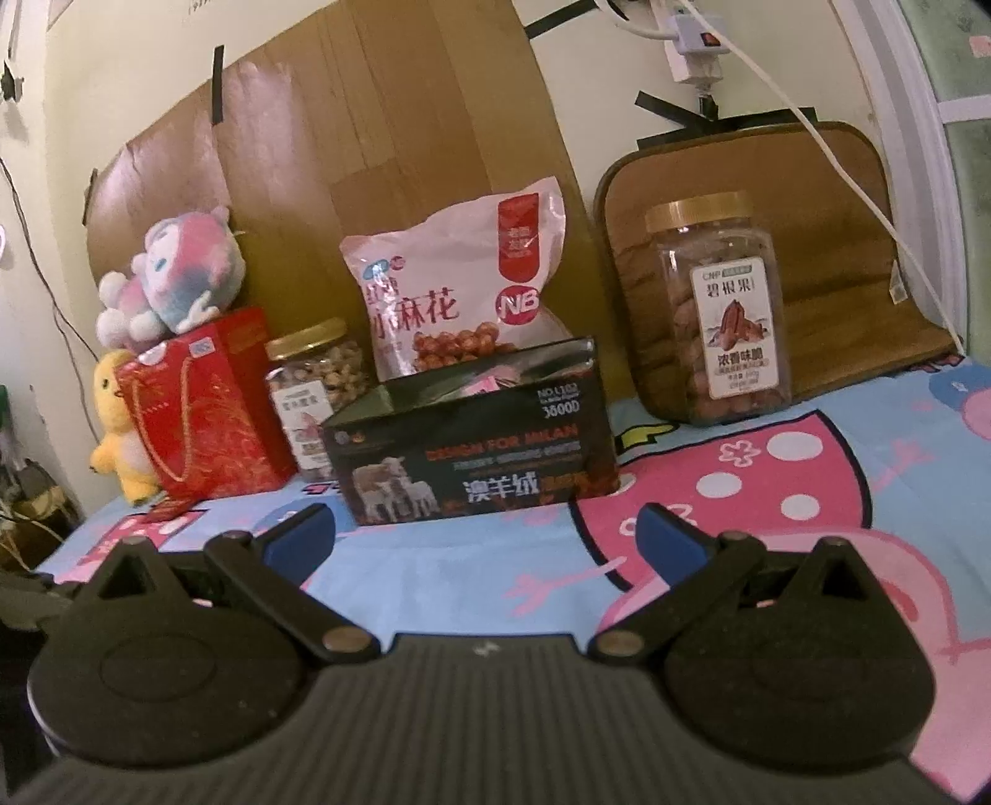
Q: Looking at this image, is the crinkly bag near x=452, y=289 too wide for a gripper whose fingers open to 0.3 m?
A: Nope.
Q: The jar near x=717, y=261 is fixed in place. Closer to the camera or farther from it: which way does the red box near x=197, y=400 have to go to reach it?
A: closer
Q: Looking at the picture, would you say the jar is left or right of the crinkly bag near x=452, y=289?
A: right
